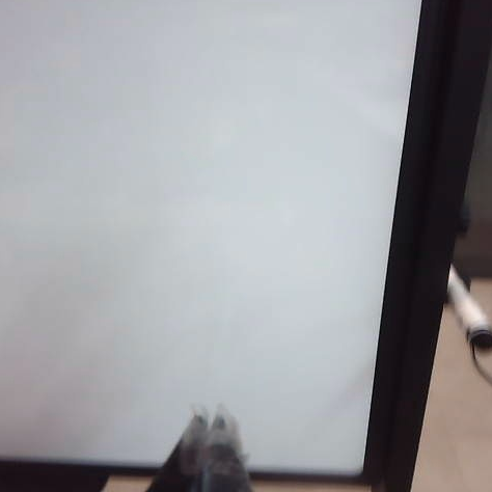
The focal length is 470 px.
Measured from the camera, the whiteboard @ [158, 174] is 0.31 m away.
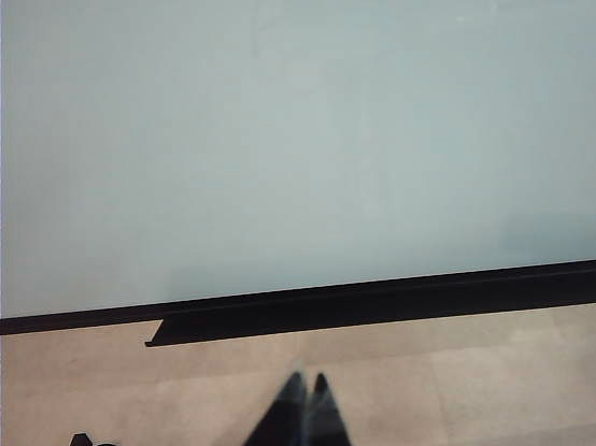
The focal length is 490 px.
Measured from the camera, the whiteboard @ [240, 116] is 0.44 m away.
